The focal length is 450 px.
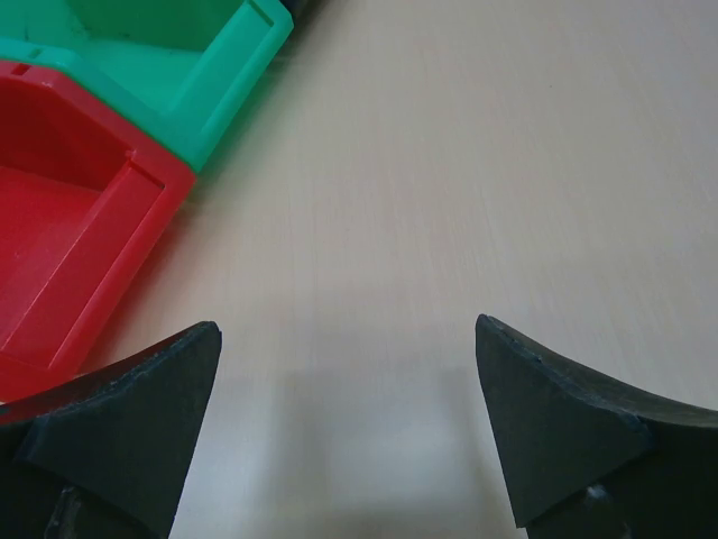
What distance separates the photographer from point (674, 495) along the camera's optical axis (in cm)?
5.7

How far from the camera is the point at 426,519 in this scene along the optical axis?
160 mm

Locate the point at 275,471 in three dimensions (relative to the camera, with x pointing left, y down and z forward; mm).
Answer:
(34, 78, 173)

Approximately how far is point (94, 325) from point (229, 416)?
0.067 metres

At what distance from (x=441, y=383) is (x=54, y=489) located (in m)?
0.141

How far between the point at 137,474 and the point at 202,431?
3.60 inches

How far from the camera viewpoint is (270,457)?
175mm

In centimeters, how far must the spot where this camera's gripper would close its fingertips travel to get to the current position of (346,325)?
5.1

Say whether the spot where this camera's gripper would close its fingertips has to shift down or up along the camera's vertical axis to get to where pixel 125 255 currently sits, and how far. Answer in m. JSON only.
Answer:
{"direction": "up", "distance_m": 0.027}

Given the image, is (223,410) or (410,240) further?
(410,240)

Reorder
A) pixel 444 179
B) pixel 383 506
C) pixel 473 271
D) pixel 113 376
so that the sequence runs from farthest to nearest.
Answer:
pixel 444 179
pixel 473 271
pixel 383 506
pixel 113 376

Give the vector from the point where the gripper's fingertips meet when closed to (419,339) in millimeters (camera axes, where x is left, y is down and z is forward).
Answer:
(-30, 10, 44)

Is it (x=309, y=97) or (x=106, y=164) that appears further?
(x=309, y=97)

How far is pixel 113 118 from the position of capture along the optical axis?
193 mm

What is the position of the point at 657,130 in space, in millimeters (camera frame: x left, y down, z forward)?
(-162, -77, 239)

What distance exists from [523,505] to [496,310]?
100 millimetres

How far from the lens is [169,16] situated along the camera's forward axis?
280 millimetres

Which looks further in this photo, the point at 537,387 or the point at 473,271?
the point at 473,271

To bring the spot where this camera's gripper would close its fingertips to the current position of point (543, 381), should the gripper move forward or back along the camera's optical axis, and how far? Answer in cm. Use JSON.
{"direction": "back", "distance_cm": 5.5}

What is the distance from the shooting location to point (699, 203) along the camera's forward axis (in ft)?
0.703

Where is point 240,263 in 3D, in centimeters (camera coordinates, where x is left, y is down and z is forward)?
(6.0, -0.5, 22.1)

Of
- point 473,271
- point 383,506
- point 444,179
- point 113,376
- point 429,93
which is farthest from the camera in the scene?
point 429,93

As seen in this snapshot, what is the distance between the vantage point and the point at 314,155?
9.89 inches

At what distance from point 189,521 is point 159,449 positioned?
8.2 cm

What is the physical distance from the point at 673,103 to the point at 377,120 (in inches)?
6.60

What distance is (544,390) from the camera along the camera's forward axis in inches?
3.70

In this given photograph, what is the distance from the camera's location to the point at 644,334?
0.186 metres
